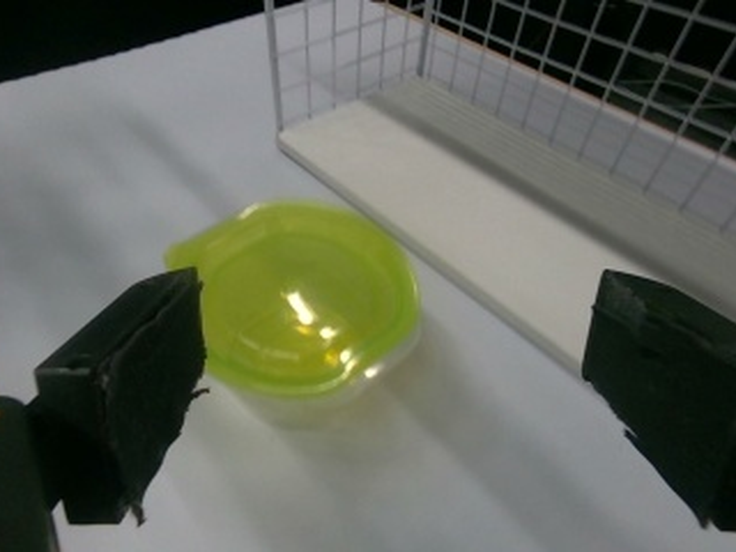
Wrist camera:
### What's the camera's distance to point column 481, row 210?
approximately 32.5 cm

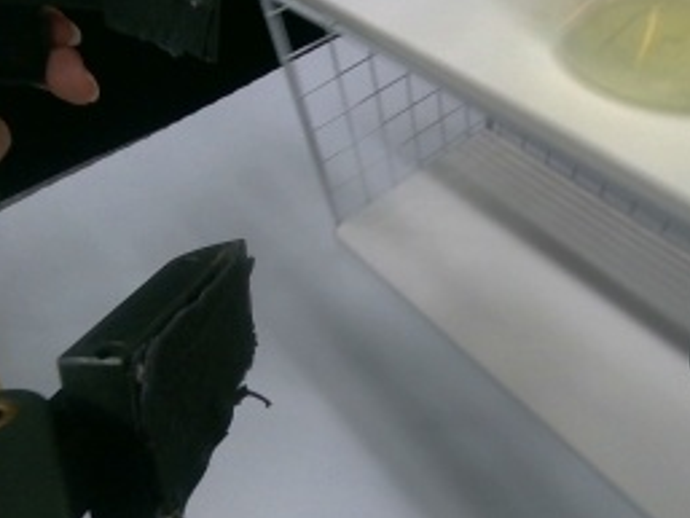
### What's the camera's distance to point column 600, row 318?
approximately 32.9 cm

